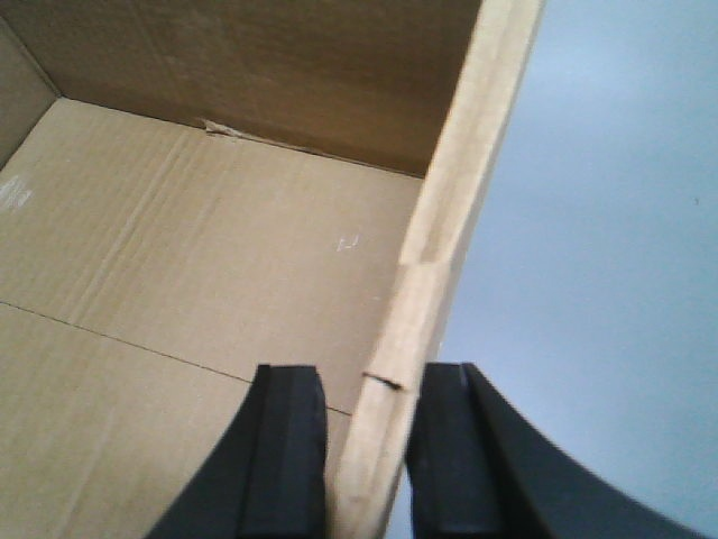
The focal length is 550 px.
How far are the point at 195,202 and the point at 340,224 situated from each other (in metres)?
0.092

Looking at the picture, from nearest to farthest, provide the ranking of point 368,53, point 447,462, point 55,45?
1. point 447,462
2. point 368,53
3. point 55,45

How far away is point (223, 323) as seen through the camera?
11.98 inches

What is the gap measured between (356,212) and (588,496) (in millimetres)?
268

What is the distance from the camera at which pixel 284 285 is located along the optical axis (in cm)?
31.2

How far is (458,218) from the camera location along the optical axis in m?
0.099

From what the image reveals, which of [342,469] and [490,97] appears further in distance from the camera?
[490,97]

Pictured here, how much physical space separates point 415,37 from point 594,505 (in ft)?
0.679

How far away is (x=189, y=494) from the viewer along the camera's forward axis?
74 mm

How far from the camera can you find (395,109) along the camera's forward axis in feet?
0.926

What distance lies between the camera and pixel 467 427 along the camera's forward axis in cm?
9.0

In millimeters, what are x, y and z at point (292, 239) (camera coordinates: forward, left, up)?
(325, 38, 7)

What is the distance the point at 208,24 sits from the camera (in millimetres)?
276

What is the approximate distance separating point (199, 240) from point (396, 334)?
0.851ft

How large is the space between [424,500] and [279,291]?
0.784 feet

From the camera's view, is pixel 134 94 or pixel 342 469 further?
pixel 134 94

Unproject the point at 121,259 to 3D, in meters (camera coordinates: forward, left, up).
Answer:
(0.329, 0.139, -0.004)

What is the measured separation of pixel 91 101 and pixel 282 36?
0.615ft

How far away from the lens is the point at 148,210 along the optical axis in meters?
0.343

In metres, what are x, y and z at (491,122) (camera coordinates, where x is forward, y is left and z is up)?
(0.105, -0.025, 0.025)

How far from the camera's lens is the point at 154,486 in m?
0.270

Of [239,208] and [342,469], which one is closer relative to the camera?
[342,469]

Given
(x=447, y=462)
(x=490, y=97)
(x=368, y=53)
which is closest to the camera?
(x=447, y=462)
